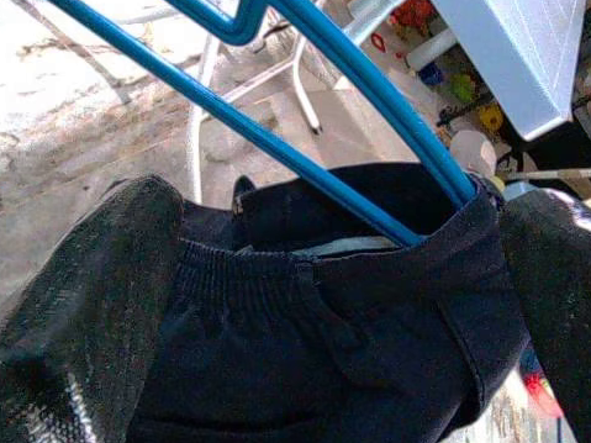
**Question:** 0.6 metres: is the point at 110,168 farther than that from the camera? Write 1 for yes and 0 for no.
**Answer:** 1

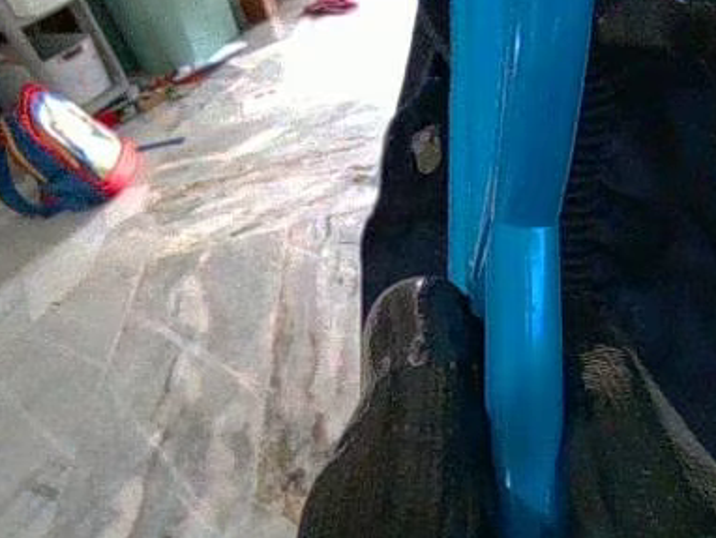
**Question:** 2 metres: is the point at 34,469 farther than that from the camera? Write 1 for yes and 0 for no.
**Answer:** 0

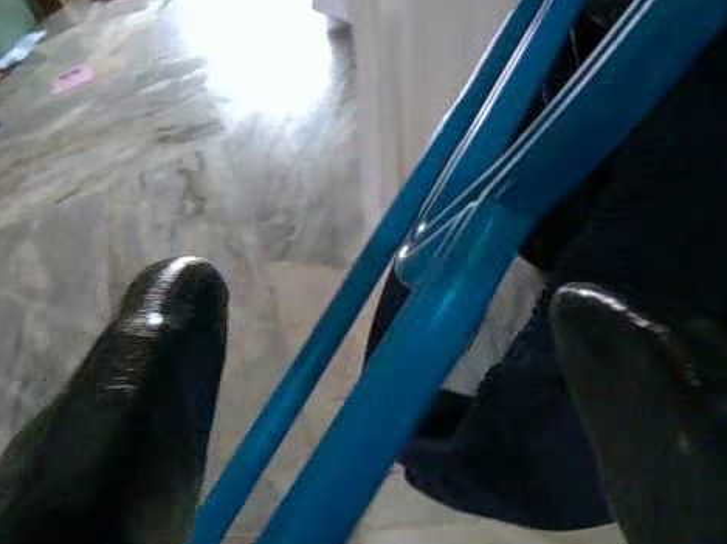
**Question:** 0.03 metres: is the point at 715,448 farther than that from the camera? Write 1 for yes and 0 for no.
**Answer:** 1

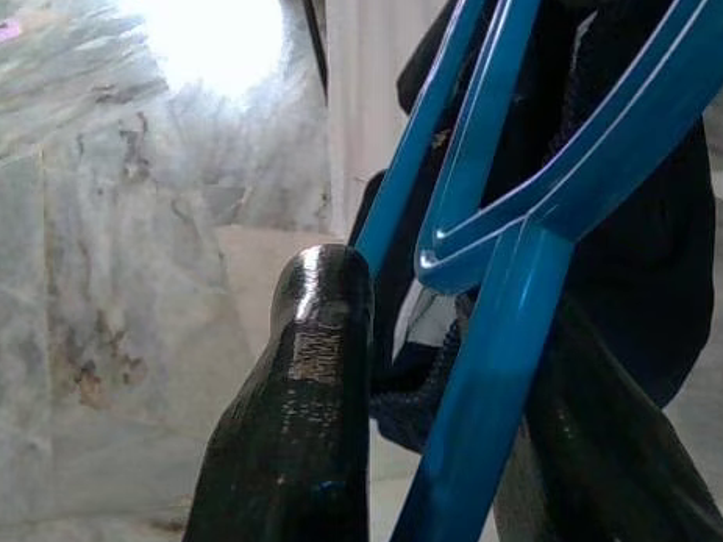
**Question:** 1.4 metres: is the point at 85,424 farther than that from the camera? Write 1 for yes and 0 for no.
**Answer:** 0

